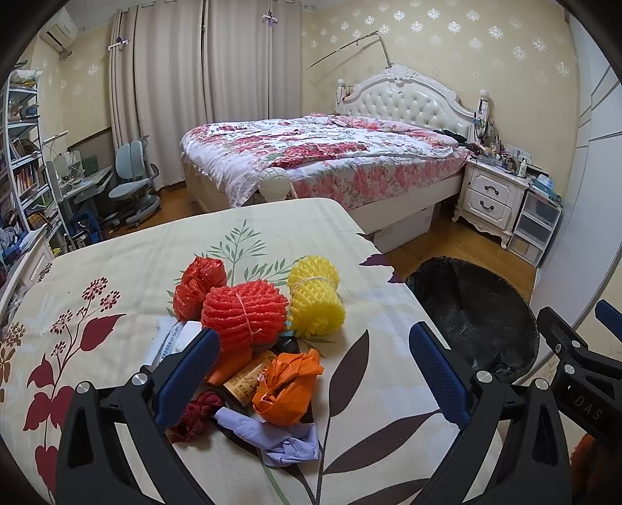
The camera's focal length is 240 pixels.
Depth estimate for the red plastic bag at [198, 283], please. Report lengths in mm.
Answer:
about 226 mm
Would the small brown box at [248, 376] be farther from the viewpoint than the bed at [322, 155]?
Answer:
no
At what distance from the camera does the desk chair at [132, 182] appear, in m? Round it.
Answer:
about 1.76 m
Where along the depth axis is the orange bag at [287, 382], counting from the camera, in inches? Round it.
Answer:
about 6 in
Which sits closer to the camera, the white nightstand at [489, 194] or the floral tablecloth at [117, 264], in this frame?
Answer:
the floral tablecloth
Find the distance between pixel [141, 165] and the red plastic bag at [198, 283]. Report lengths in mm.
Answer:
about 2435 mm
